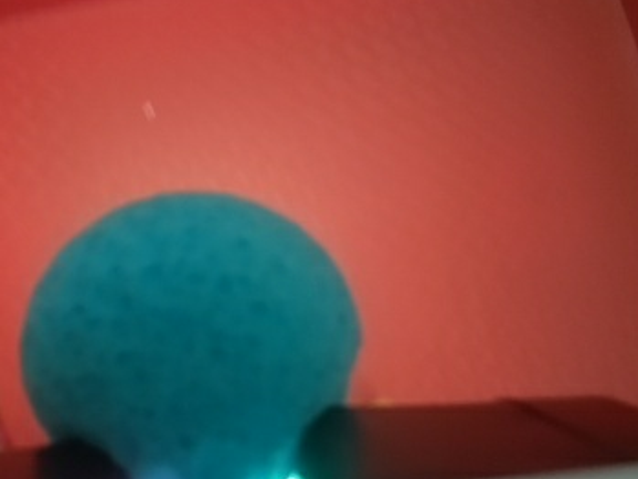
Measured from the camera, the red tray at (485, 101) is 26.0 cm away.
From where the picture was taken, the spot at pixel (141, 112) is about 22.7 cm away.
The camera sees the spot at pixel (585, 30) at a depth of 27.5 cm.
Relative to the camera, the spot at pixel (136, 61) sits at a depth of 23.0 cm.
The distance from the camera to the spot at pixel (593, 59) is 27.4 cm.
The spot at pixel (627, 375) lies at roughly 25.8 cm from the camera.
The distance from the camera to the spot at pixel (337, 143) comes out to 24.3 cm.
